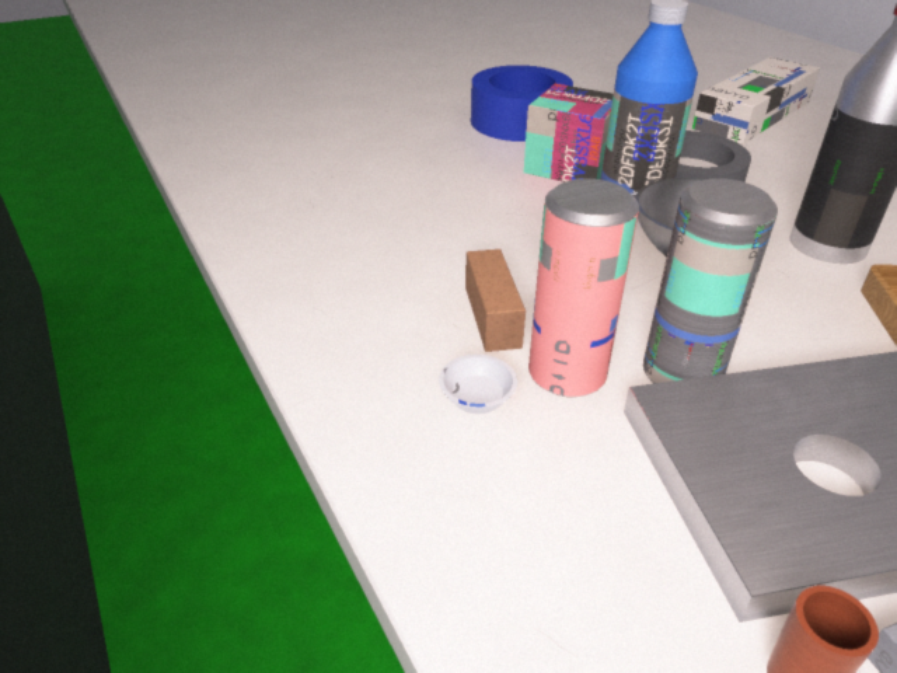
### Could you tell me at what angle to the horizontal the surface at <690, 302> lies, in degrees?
90 deg

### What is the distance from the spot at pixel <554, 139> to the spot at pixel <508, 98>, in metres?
0.105 m

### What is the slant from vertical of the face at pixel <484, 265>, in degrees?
90 deg

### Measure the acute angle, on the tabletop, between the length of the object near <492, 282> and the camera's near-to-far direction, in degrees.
9 deg

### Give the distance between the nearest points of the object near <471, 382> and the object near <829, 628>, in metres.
0.192 m

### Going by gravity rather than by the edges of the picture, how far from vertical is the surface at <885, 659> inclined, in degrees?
0 deg

